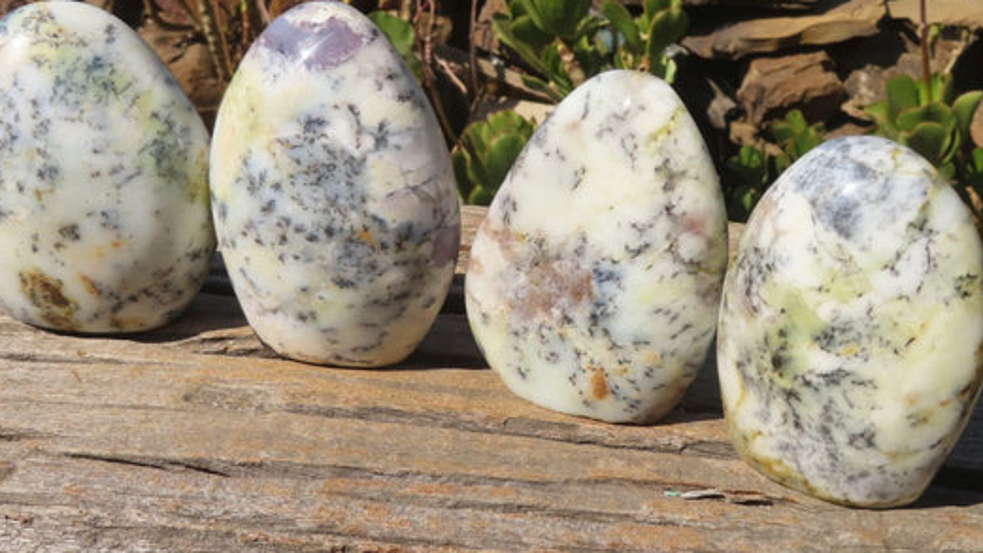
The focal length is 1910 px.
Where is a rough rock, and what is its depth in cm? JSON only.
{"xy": [808, 29], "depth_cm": 117.1}
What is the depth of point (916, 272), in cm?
68.0
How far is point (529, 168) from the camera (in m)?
0.739
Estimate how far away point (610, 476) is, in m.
0.723
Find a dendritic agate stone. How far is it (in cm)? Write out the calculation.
Location: (853, 325)
Edges: (838, 499), (872, 140)
Size in the image = √((872 - 838)² + (499 - 140)²) = 361 px
Actual size ≈ 13.0 cm
Depth = focal length × actual size / size in the image = 1910 × 13.0 / 361 = 68.8 cm
